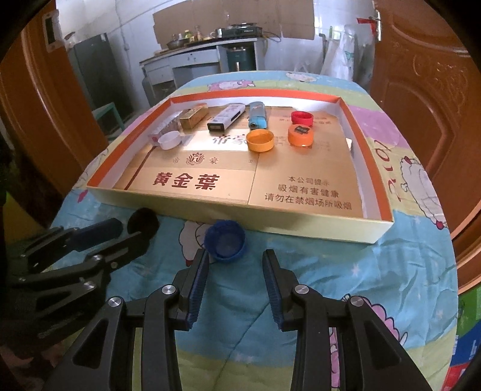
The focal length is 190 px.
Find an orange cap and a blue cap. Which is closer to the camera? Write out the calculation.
Orange cap: pixel (299, 135), depth: about 18.3 cm
Blue cap: pixel (224, 241), depth: about 13.8 cm
Compare the depths: 13.8 < 18.3
Closer: blue cap
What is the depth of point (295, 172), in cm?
17.1
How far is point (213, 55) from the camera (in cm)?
121.0
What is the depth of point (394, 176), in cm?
15.9
